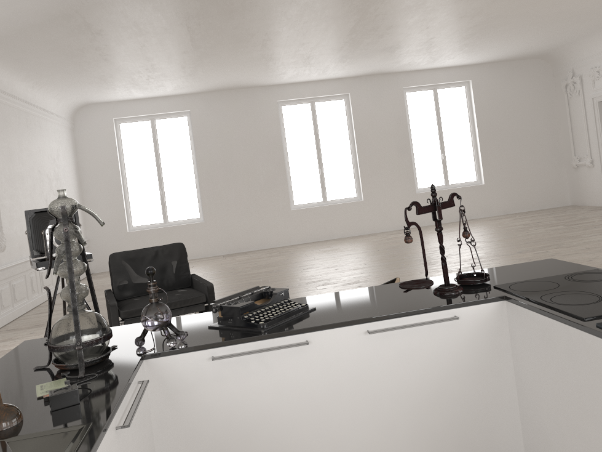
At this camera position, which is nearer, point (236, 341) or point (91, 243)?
point (236, 341)

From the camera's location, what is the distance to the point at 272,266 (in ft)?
32.8

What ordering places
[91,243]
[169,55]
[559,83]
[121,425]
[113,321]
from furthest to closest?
[559,83] → [91,243] → [169,55] → [113,321] → [121,425]

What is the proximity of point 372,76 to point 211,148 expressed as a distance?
14.0 feet

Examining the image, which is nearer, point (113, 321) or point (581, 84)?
point (113, 321)

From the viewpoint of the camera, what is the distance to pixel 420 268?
790cm

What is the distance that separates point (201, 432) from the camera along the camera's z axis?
7.01 ft

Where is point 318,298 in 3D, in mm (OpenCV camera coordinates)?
(86, 348, 2650)

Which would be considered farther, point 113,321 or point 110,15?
point 110,15

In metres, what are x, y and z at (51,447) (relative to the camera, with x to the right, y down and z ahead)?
(-0.61, 0.54, 1.39)

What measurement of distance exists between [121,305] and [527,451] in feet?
13.2

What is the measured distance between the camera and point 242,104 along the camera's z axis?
41.6ft

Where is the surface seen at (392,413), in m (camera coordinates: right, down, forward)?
(0.36, 0.74, 2.23)

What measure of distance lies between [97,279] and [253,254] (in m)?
3.30

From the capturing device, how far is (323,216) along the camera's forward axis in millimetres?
13080

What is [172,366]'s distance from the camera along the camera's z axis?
2.10 meters

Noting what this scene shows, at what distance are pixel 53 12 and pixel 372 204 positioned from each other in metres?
8.59

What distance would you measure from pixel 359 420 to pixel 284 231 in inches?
425

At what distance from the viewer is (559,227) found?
33.4 feet

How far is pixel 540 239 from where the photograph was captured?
907cm

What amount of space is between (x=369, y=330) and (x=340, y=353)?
0.15 m

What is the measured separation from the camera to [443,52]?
11308 mm

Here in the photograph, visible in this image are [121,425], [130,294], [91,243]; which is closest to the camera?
[121,425]
